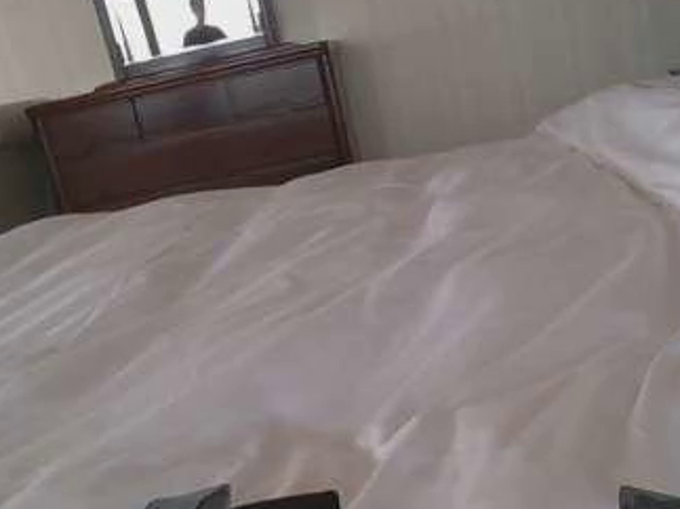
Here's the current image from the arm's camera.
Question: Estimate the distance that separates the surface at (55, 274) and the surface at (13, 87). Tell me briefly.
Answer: Around 2.78 meters, point to point.

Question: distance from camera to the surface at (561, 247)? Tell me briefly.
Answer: Roughly 0.78 meters from the viewpoint.

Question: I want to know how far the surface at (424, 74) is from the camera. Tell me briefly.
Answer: Roughly 3.54 meters.

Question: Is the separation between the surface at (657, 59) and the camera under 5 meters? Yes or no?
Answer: Yes.

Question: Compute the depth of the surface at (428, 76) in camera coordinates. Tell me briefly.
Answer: Roughly 3.54 meters from the viewpoint.

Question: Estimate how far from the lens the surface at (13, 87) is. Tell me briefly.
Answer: Looks like 3.66 meters.

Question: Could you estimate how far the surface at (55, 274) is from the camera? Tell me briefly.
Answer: I'd say 1.16 meters.

